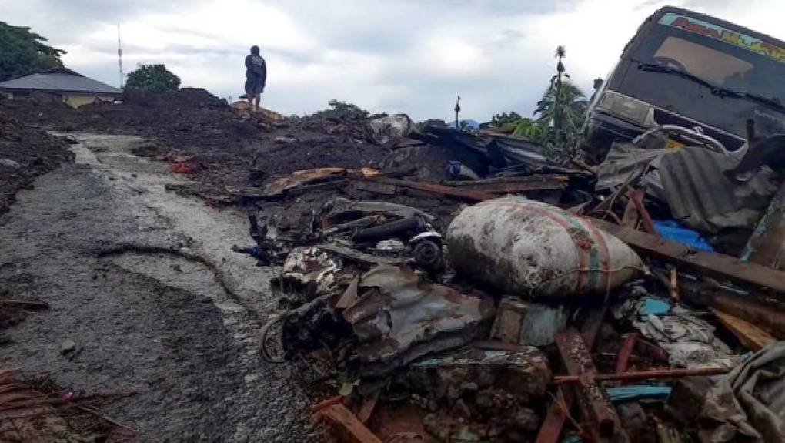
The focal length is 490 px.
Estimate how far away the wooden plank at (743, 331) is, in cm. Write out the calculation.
Endpoints: (709, 308), (768, 344)
True size ≈ 38.2 cm
Size in pixels = √((768 - 709)² + (344 - 308)²) = 69 px
Distance = focal length × true size / size in pixels = 490 × 38.2 / 69 = 271.3 cm
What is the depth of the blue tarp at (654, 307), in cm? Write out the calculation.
Endpoints: (639, 307), (671, 307)
True size ≈ 19.7 cm
Size in pixels = 671 - 639 = 32 px
Distance = focal length × true size / size in pixels = 490 × 19.7 / 32 = 301.7 cm
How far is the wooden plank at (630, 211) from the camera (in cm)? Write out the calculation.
Endpoints: (631, 194), (623, 225)
True size ≈ 25.4 cm
Size in pixels = √((631 - 623)² + (225 - 194)²) = 32 px
Distance = focal length × true size / size in pixels = 490 × 25.4 / 32 = 388.9 cm
